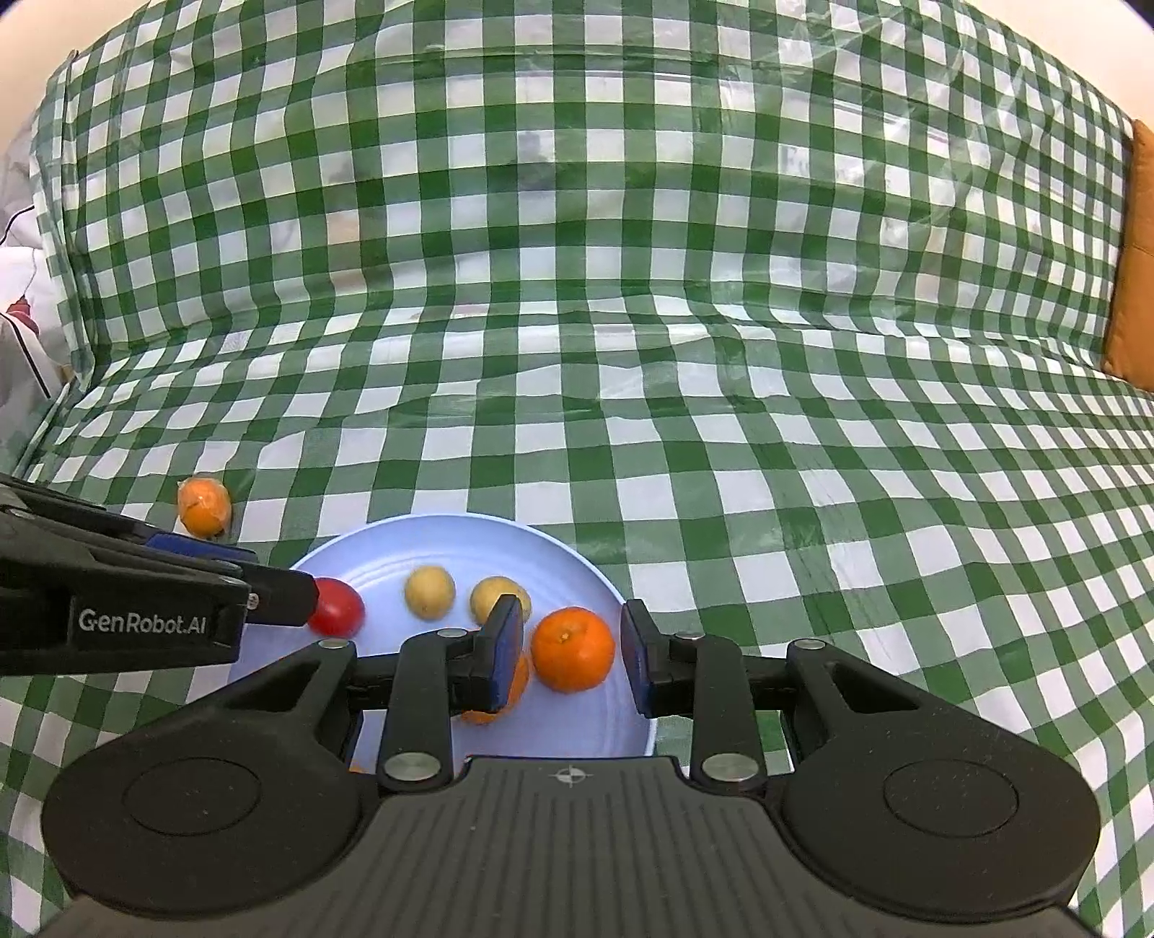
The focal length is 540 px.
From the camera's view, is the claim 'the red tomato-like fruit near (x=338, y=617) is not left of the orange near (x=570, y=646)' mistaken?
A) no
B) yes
B
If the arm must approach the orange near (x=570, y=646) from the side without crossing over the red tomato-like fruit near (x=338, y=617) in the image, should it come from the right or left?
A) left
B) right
B
